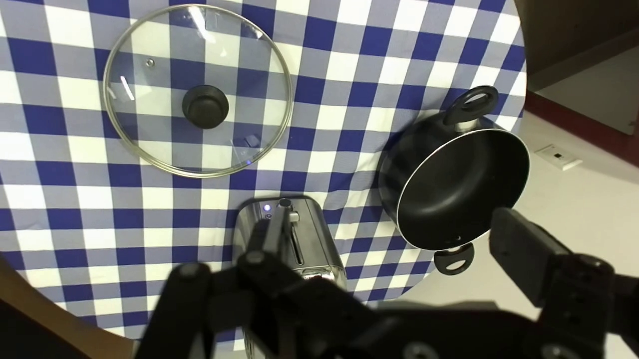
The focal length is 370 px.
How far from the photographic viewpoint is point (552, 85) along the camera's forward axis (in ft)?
4.768

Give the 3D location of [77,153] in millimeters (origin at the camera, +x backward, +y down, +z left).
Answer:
(-505, -37, 332)

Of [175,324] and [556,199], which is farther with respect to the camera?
[556,199]

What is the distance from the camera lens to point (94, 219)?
1.846 ft

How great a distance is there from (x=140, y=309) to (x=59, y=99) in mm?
407

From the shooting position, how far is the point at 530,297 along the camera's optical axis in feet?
0.439

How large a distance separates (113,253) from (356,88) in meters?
0.476

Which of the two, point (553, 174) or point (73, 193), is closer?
point (73, 193)

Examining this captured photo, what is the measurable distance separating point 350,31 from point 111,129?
13.97 inches

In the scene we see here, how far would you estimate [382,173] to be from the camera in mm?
629

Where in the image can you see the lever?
[294, 217]

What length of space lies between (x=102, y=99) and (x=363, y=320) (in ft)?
1.669

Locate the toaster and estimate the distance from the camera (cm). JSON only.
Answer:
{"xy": [316, 239], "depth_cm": 54.5}

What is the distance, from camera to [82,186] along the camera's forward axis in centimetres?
53.1

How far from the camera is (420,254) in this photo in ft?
2.641

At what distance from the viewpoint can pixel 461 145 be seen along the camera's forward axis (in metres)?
0.645

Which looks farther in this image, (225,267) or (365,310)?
(225,267)

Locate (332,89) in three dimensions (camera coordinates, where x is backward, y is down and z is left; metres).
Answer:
(-0.549, -0.137, -0.020)

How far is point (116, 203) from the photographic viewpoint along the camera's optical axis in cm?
55.8
